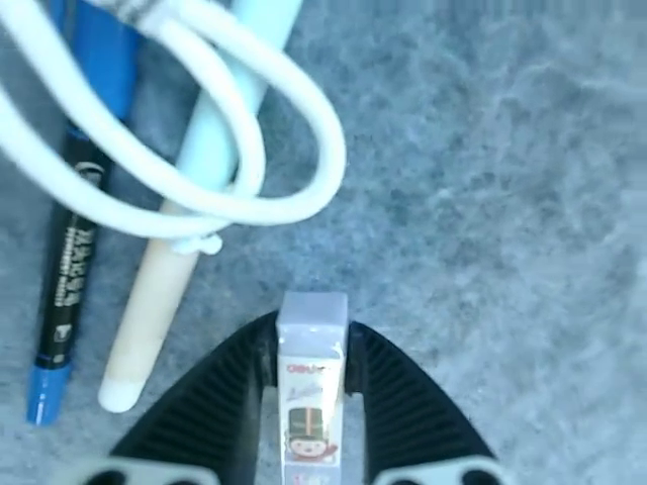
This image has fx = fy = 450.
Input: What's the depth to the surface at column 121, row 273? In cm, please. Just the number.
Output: 12.4
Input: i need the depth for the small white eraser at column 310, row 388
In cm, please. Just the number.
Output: 11.4
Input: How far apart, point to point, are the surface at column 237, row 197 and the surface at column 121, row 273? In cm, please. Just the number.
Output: 4.8
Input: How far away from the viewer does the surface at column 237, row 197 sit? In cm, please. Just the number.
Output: 9.8
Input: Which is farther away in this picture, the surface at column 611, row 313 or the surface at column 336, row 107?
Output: surface at column 611, row 313
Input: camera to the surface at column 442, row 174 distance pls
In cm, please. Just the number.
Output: 10.8
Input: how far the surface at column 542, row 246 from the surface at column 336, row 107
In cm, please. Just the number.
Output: 6.2
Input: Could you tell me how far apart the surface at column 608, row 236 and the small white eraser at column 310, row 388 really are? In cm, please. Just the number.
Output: 8.3
